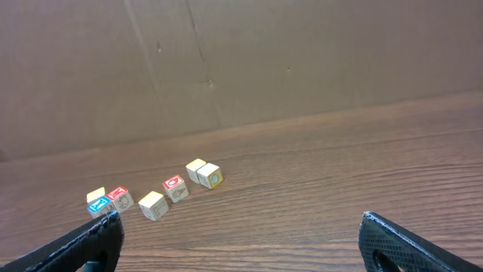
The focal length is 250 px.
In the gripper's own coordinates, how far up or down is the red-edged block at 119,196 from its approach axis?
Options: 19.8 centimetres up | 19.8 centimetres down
19.8 centimetres down
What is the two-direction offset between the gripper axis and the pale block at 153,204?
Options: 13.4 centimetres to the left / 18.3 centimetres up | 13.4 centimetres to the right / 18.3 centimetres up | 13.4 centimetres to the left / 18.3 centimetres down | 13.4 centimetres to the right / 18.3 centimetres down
13.4 centimetres to the left / 18.3 centimetres down
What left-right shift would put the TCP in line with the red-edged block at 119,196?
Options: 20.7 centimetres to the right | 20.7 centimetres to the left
20.7 centimetres to the left
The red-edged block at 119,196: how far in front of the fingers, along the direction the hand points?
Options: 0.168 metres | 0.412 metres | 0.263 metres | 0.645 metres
0.263 metres
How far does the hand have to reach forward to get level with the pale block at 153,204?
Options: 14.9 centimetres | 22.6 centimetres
22.6 centimetres
